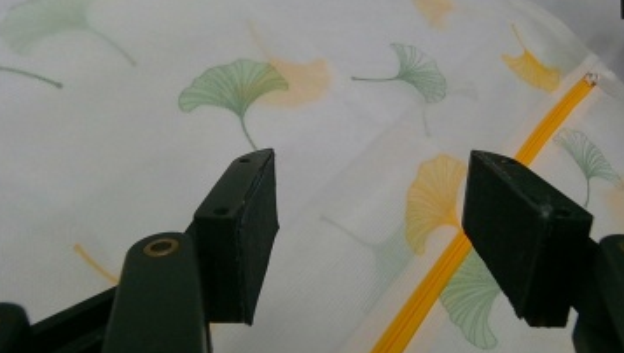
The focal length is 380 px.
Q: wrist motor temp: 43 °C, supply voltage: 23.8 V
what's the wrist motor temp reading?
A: 43 °C
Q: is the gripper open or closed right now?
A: The gripper is open, with a wide gap between its jaws.
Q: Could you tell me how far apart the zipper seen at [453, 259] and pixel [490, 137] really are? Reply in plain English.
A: The vector from the zipper seen at [453, 259] to pixel [490, 137] has a length of 8.5 cm.
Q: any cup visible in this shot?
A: No, no cup in view.
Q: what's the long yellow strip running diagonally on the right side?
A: A zipper.
